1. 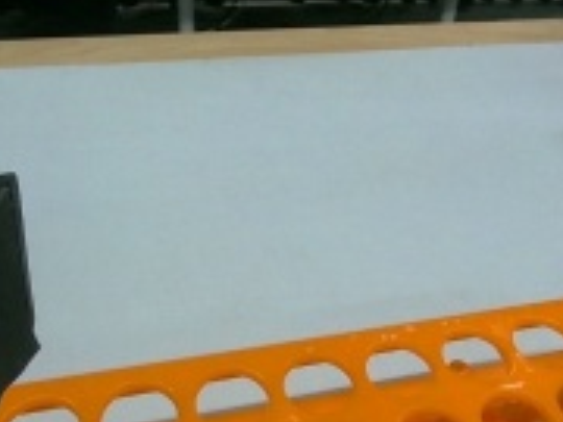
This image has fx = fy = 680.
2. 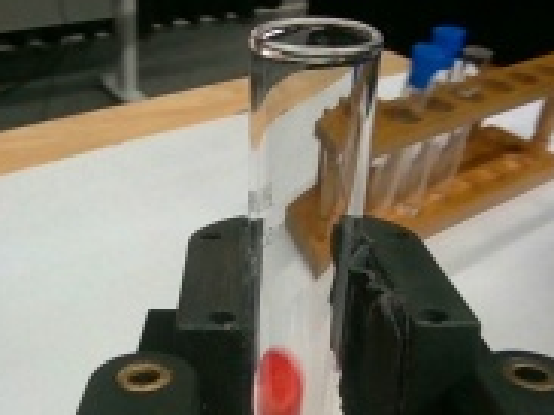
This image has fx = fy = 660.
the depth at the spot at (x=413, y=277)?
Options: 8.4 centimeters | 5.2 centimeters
8.4 centimeters
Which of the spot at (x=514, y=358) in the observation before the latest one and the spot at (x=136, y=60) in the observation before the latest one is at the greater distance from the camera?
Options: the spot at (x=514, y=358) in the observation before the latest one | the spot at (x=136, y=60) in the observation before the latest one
the spot at (x=136, y=60) in the observation before the latest one
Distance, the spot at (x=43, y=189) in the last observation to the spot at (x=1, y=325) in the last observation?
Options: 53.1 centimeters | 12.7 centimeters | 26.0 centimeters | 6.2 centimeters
12.7 centimeters
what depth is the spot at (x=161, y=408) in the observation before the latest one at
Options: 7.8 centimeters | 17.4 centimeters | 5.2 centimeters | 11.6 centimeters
17.4 centimeters
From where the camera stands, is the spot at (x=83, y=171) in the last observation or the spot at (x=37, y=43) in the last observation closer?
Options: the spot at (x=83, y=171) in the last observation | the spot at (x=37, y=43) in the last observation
the spot at (x=83, y=171) in the last observation
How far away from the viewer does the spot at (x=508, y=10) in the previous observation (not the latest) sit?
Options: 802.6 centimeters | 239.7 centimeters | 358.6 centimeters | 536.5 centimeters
239.7 centimeters
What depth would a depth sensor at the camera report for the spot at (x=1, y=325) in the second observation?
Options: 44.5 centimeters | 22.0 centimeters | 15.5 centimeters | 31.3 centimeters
31.3 centimeters
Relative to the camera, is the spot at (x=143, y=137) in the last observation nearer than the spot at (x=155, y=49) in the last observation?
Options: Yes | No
Yes
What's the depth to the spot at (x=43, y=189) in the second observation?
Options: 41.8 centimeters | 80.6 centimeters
41.8 centimeters
